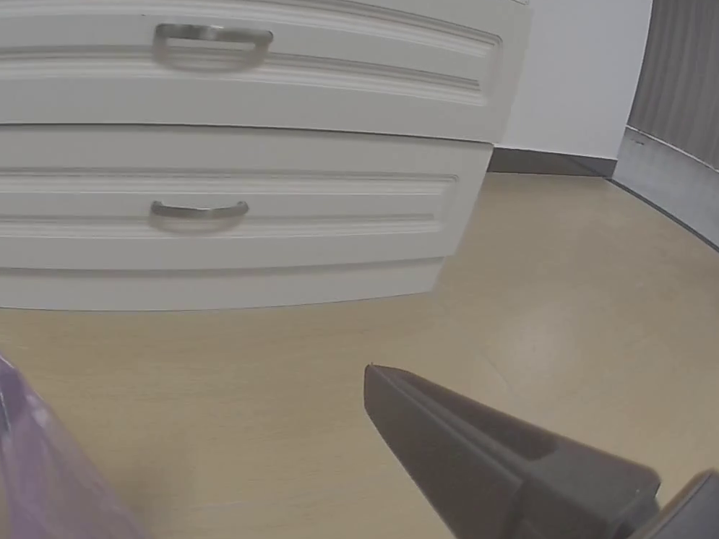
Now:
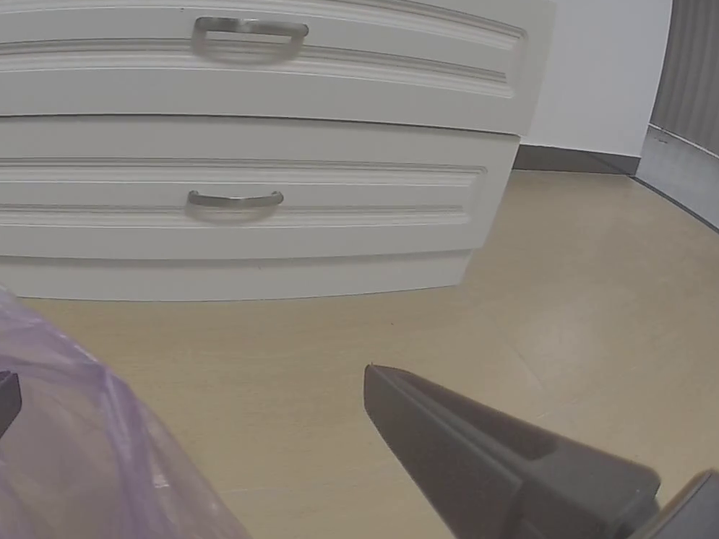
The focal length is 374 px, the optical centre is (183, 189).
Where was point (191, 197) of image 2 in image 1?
[155, 207]
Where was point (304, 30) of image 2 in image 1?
[269, 37]
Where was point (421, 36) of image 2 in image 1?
[391, 43]
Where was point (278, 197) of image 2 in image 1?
[244, 207]
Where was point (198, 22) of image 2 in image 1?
[159, 28]
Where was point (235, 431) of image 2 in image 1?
[199, 445]
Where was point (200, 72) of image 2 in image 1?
[162, 80]
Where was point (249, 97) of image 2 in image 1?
[213, 106]
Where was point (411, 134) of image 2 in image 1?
[381, 142]
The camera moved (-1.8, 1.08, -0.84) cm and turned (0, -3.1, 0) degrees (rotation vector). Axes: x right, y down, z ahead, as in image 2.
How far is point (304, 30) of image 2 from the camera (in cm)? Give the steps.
In image 1: (269, 37)
Lens distortion: too large to triangulate
Estimated depth ≈ 32.9 cm
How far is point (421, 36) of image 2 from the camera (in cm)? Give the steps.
In image 1: (391, 43)
Lens distortion: too large to triangulate
Estimated depth ≈ 33.9 cm
